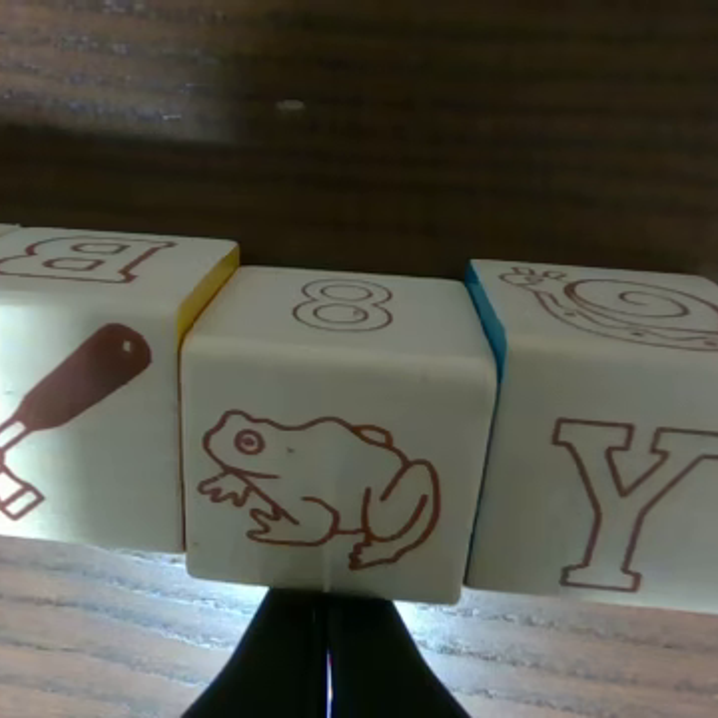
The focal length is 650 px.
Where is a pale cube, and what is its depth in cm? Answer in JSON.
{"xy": [342, 381], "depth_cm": 6.1}
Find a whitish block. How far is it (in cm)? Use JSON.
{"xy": [669, 397], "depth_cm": 5.8}
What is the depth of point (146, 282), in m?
0.068
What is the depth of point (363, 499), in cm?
6.5
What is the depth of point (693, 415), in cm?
5.9
